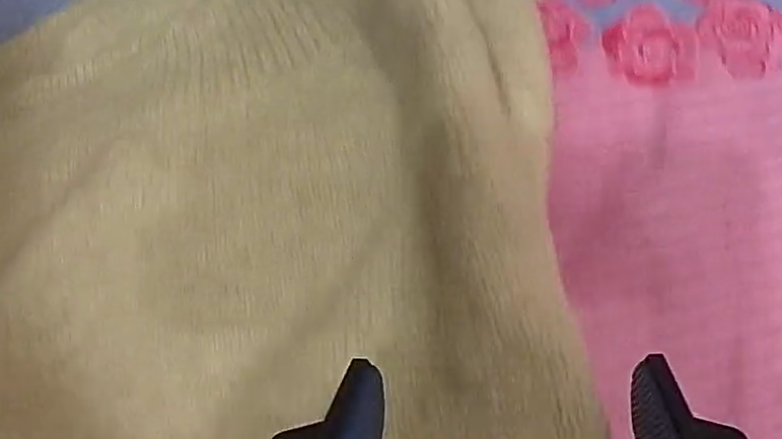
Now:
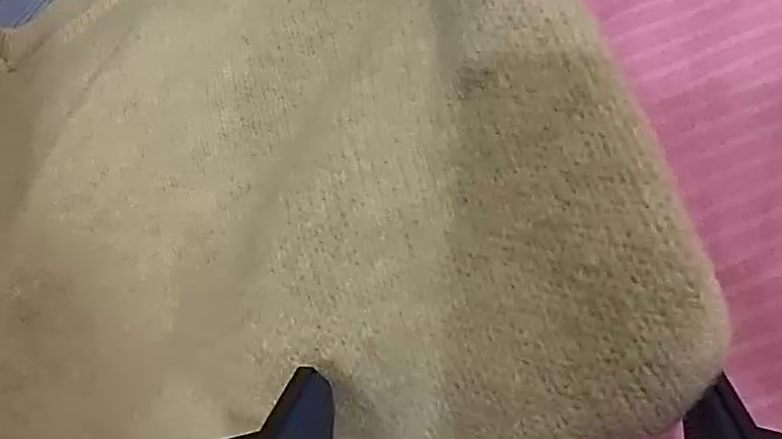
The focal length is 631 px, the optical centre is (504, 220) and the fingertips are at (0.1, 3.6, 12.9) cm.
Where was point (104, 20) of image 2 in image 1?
[69, 95]
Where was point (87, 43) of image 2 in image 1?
[49, 113]
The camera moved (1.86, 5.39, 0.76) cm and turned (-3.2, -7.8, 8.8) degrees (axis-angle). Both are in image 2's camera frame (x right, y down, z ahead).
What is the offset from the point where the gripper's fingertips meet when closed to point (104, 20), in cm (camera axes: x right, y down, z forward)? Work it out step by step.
Match in image 1: (69, 95)
Lens distortion: too large to triangulate
Depth ≈ 23.9 cm
Right of the camera ≈ -18.5 cm
Down from the camera ≈ -9.3 cm
Offset = (right, down, depth) - fingertips = (-18.5, -9.3, 23.9) - (0.1, 3.6, 12.9) = (-18.6, -12.9, 11.0) cm
Between the fingers? no
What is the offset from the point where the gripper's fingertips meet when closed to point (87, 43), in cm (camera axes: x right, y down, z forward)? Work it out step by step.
Match in image 1: (49, 113)
Lens distortion: too large to triangulate
Depth ≈ 23.9 cm
Right of the camera ≈ -19.5 cm
Down from the camera ≈ -8.3 cm
Offset = (right, down, depth) - fingertips = (-19.5, -8.3, 23.9) - (0.1, 3.6, 12.9) = (-19.6, -11.9, 11.0) cm
Between the fingers? no
